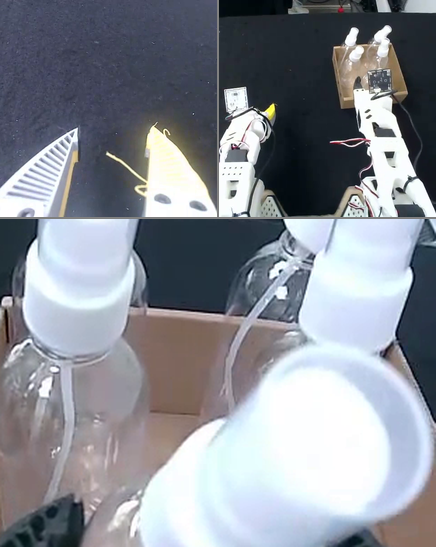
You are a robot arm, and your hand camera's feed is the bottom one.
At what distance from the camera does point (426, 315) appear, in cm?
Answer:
Close to 35.4 cm.
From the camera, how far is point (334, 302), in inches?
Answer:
About 5.9 in from the camera.
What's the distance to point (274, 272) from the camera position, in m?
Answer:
0.199 m.
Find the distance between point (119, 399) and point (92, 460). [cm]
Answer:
Estimated: 1.9 cm.
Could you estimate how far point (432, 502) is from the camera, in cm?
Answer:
Around 22.2 cm.
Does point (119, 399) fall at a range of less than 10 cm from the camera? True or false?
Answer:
false
